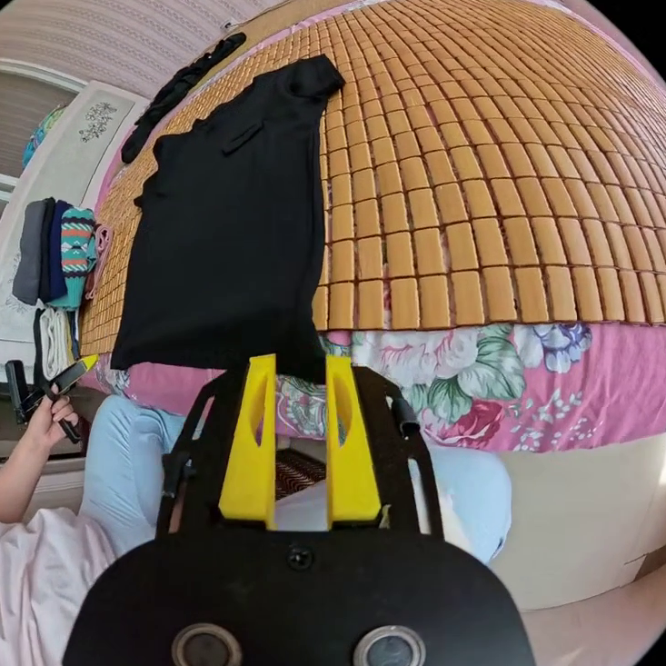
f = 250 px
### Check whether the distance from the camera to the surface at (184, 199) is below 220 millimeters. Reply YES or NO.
NO

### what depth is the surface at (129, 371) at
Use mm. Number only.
386

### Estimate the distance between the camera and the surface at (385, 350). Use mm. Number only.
196

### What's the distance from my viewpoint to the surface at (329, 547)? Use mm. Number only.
42

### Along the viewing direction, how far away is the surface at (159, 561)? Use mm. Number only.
31

